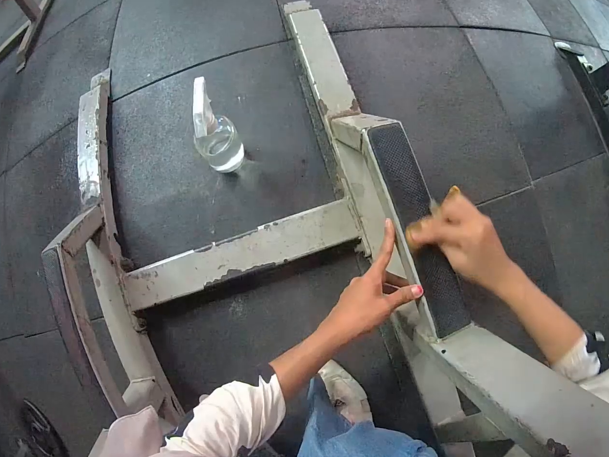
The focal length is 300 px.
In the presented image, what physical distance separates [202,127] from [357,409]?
0.547 m

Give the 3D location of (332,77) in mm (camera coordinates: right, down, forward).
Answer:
(47, -300, 537)

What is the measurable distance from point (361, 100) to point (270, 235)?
338 millimetres

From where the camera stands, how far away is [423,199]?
35.9cm

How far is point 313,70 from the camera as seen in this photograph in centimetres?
54.1

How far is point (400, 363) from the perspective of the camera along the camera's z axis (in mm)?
527

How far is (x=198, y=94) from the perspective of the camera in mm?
373

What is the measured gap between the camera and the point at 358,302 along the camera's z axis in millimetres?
336

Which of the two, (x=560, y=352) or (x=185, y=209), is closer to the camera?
(x=560, y=352)

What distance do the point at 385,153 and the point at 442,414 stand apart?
528 mm

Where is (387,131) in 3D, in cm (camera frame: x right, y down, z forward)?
(10.8, -13.0, 37.2)

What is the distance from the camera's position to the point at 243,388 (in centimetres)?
27.4

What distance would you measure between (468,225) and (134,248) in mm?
594

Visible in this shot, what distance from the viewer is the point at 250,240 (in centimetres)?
51.4

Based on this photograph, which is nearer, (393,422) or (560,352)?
(560,352)

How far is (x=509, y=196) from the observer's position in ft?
1.894

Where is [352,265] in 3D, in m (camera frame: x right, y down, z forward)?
(0.088, 0.069, 0.544)

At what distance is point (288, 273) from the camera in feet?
1.741

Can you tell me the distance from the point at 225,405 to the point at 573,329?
412 mm

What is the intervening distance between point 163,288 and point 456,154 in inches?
25.98
